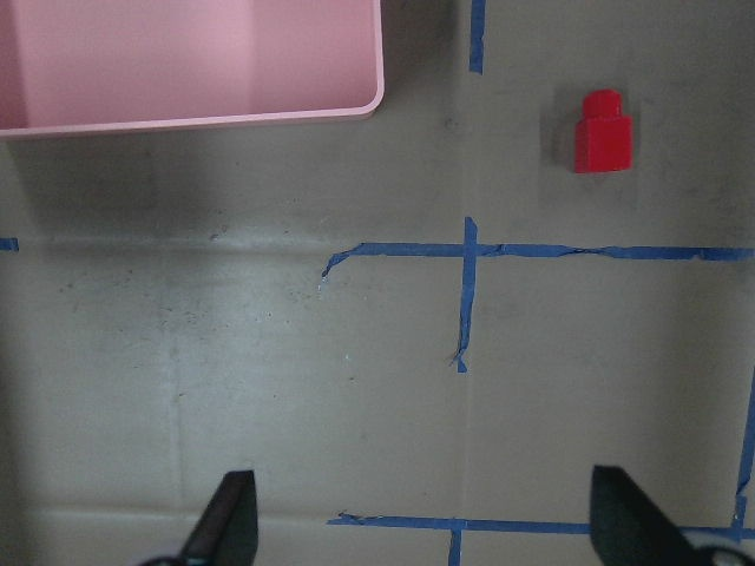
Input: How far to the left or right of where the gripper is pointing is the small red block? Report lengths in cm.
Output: Right 14.2 centimetres.
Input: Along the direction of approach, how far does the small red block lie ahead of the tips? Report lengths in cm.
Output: 23.8 centimetres.
